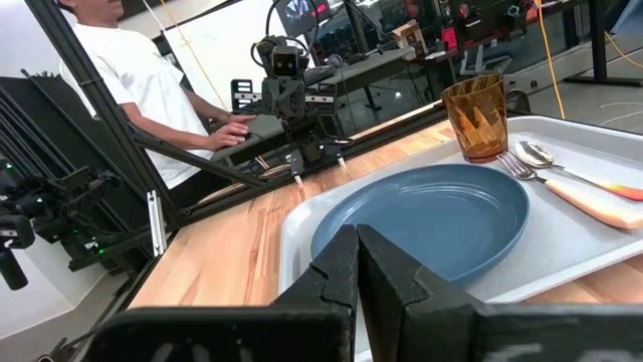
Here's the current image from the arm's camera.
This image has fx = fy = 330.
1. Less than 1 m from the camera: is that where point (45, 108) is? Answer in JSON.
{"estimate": false}
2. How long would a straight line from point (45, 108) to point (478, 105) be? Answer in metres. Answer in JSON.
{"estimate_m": 3.11}
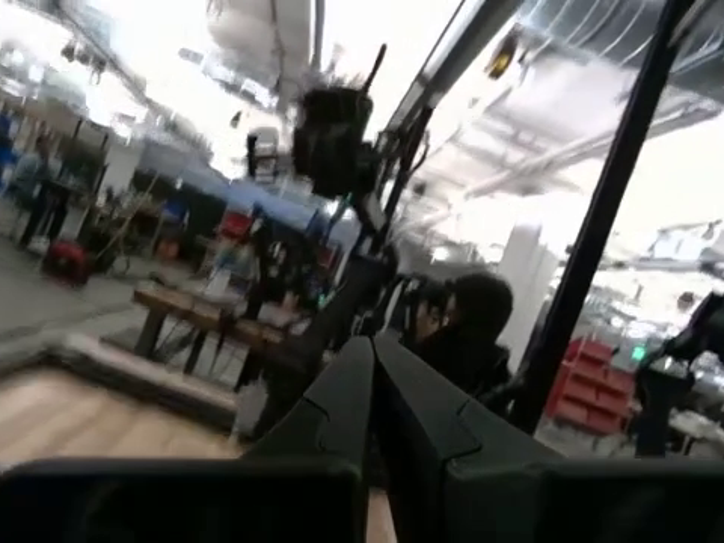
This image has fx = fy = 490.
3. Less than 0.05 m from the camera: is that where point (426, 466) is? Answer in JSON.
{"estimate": false}
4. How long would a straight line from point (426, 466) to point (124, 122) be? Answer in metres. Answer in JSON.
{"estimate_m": 6.07}
